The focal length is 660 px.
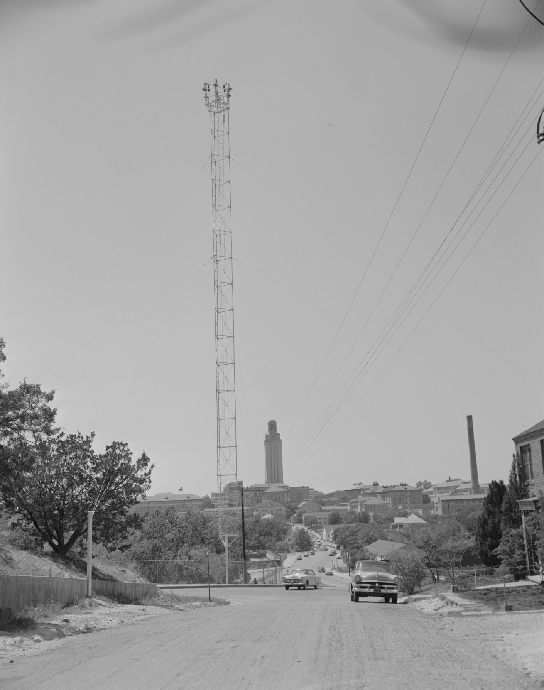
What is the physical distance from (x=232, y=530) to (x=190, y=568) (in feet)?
32.7

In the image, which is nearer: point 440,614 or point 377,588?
point 440,614

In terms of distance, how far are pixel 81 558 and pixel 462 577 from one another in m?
17.1

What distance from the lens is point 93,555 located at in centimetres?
3231

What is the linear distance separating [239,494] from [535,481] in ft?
113

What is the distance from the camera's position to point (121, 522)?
3055cm

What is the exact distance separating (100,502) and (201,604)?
20.8 ft

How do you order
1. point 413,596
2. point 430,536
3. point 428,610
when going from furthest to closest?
point 430,536 → point 413,596 → point 428,610

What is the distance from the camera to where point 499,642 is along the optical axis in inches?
464

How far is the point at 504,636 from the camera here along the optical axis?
40.5ft

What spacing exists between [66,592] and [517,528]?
68.9 feet

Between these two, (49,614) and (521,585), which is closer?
(49,614)

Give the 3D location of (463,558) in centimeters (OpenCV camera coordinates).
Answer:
(1742, 1942, 6022)

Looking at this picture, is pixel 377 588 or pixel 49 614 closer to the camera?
pixel 49 614

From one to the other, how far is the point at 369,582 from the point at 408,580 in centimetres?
522

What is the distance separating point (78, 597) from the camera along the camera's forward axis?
2197cm

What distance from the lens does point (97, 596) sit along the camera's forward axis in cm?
2397

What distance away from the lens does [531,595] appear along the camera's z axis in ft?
61.3

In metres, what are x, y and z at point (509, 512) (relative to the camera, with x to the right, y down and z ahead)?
(12.92, 9.10, 35.97)

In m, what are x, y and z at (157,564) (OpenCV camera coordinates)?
(-8.23, 15.76, 47.50)

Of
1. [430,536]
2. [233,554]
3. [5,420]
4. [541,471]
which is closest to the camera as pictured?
[5,420]

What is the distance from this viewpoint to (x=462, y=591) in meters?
22.7

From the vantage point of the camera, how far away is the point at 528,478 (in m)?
34.6
